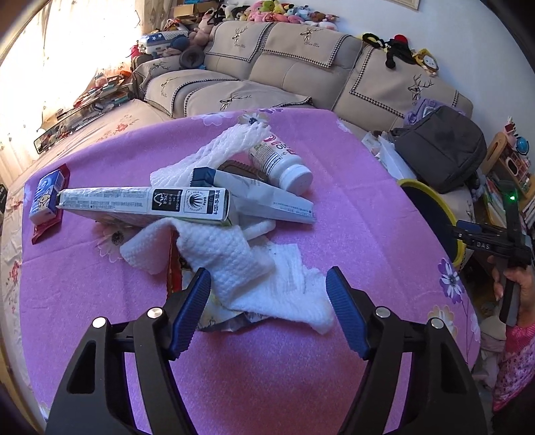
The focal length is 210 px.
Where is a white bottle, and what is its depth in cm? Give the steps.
Pixel: (272, 156)
Endpoints: (268, 178), (295, 152)
Size in the image = √((295 - 268)² + (178 - 152)²) = 37 px
Real size ≈ 4.1 cm
Depth = focal length · real size / size in the image = 210 · 4.1 / 37 = 23.3 cm
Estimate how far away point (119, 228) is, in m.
0.182
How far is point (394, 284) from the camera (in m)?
0.186
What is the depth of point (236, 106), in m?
0.904
